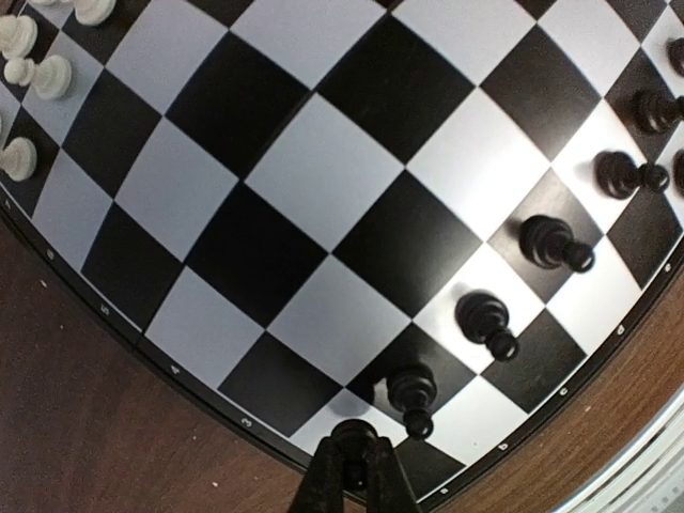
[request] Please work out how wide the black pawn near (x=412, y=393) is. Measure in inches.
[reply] About 0.5 in.
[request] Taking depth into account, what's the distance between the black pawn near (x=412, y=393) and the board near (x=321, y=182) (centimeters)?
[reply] About 6.8 cm.
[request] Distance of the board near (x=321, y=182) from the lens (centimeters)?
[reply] About 9.5 cm.
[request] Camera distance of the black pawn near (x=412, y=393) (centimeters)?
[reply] About 10.5 cm.
